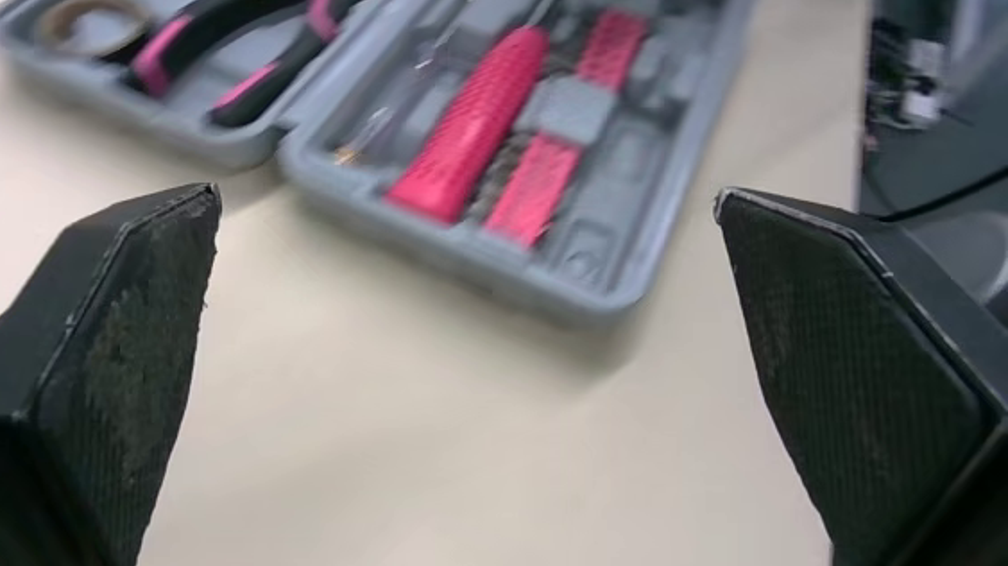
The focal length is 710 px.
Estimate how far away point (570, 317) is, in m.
0.200
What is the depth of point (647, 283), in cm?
20.5
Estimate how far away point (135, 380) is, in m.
0.070
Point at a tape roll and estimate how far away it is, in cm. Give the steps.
Location: (59, 36)
Opposite edges: (39, 16), (147, 32)
Size in the image = sqrt((147 - 39)^2 + (32 - 16)^2) = 109 px
Actual size: about 4.0 cm
Distance = focal length * actual size / size in the image = 710 * 4.0 / 109 = 26.1 cm
